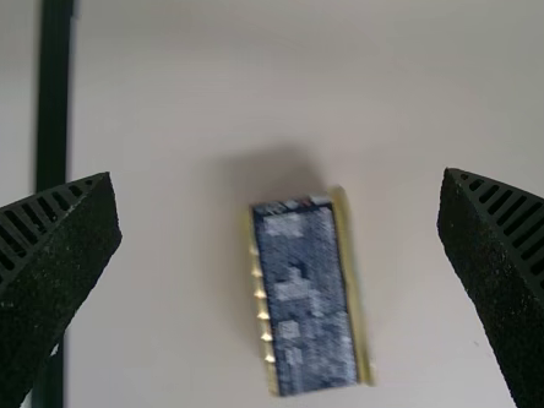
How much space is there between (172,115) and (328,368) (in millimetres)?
158

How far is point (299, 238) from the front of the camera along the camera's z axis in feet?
0.732

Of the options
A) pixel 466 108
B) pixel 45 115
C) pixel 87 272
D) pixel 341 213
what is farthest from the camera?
pixel 466 108

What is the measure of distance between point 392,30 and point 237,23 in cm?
9.3

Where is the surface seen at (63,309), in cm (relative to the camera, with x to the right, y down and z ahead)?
(-4.1, 2.1, 9.9)

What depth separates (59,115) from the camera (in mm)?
267

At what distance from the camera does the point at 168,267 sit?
0.898 ft

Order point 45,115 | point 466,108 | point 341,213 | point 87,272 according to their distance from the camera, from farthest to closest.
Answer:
point 466,108
point 45,115
point 341,213
point 87,272

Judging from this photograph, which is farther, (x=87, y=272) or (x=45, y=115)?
(x=45, y=115)

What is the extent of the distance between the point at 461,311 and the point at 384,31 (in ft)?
0.584

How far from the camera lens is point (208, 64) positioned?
27.4cm

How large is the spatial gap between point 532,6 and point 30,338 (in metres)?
0.328

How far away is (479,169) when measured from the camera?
0.290m

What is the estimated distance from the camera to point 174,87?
273mm

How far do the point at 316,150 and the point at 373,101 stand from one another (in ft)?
0.149

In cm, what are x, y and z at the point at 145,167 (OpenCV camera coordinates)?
(-7.0, -2.1, 27.2)

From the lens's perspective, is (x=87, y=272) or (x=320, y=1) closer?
(x=87, y=272)

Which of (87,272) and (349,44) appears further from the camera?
(349,44)

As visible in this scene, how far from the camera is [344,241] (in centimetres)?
22.7

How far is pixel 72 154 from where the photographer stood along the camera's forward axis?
0.878ft

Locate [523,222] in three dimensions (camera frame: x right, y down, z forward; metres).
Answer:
(0.048, 0.004, 0.088)

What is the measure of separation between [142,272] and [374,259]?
5.21 inches

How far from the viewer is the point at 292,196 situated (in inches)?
10.93
